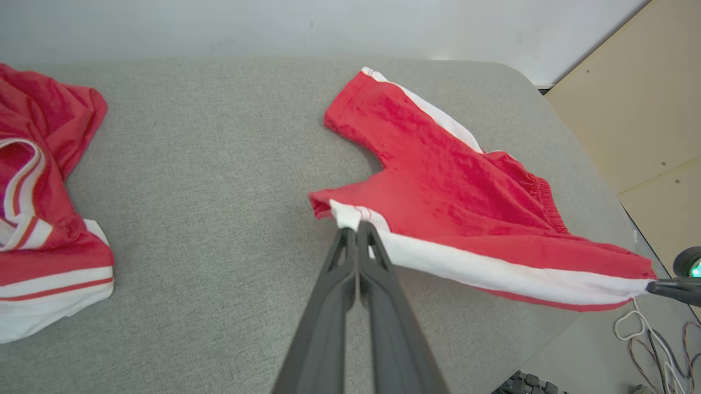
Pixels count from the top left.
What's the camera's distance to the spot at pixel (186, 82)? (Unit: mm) 298 millimeters
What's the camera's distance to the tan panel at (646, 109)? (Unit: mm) 982 millimeters
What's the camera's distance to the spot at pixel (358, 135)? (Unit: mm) 318 millimeters
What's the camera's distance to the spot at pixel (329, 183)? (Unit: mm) 287 millimeters
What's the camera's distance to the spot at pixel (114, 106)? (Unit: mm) 257 millimeters
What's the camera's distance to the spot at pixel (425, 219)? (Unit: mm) 279 millimeters
